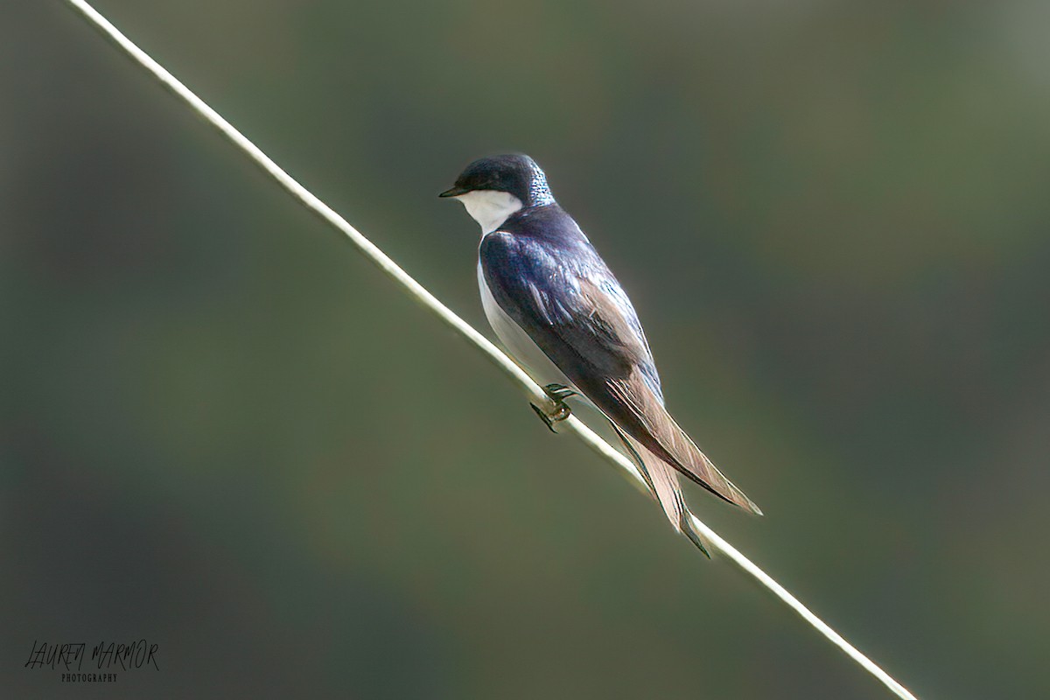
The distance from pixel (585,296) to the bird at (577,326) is 1.4 cm.
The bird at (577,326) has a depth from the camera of 65.1 cm.
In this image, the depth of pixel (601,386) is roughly 63.2 cm.
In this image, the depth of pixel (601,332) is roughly 64.9 cm.
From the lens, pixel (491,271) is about 66.9 cm away.
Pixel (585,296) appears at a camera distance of 66.2 cm.
